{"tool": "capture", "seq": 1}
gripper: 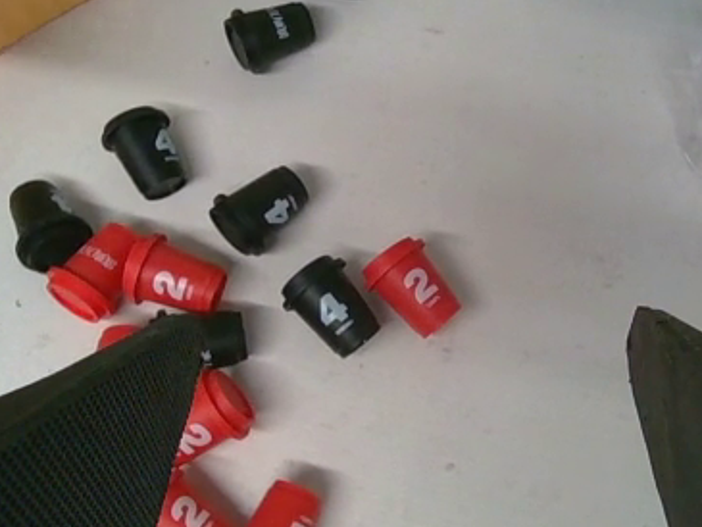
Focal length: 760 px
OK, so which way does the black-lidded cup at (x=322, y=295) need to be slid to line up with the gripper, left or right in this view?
right
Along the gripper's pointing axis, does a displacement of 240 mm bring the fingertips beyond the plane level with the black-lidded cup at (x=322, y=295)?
Yes.
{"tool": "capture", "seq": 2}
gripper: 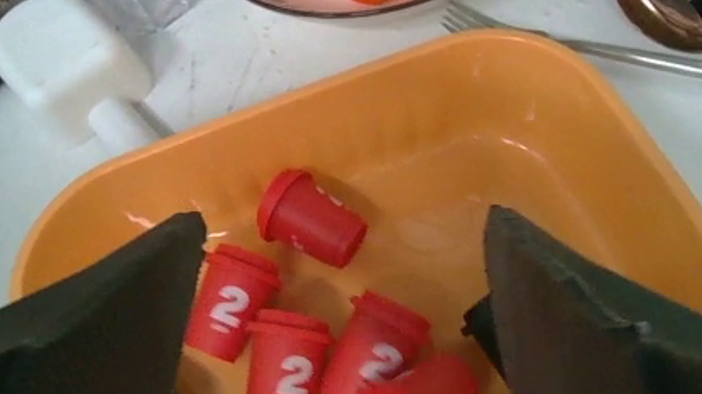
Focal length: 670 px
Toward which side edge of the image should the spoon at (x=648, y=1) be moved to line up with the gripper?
left
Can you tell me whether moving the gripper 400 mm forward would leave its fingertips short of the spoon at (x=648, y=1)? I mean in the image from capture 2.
No.
